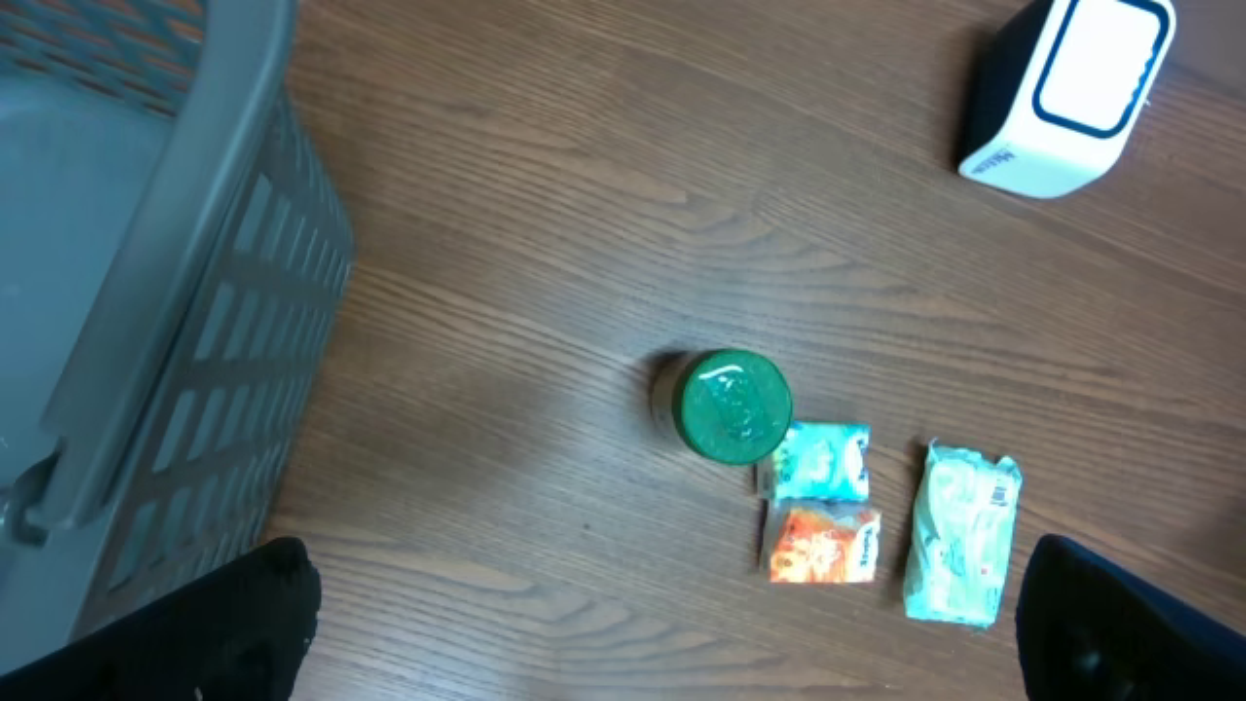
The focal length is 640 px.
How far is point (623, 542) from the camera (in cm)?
42.8
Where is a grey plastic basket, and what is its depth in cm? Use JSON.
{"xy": [180, 250], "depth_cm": 13.4}
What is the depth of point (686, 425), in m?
0.350
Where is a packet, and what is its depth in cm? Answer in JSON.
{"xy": [970, 485], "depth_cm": 44.4}
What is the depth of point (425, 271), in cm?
41.3
